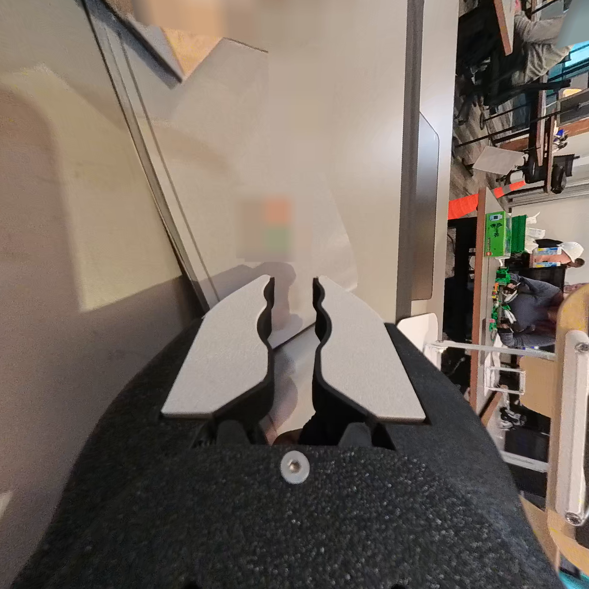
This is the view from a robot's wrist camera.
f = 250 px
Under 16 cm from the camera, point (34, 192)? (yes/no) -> yes
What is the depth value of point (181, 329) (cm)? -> 13.4 cm
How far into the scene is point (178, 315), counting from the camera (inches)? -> 5.2 in
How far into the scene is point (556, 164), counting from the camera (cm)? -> 430.3 cm
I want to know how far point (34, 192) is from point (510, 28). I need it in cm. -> 268.7 cm
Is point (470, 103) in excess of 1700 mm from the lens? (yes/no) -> yes
